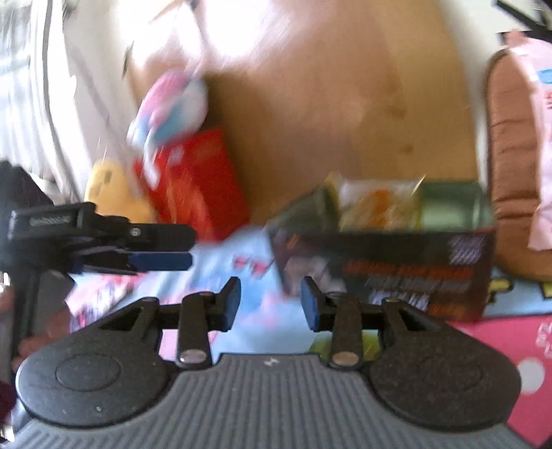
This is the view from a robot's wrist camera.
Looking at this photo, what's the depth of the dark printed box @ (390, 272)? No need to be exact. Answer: About 17 centimetres.
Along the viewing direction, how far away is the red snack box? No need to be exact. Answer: Depth: 41 centimetres.
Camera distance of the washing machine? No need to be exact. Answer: I don't see the washing machine anywhere in the frame.
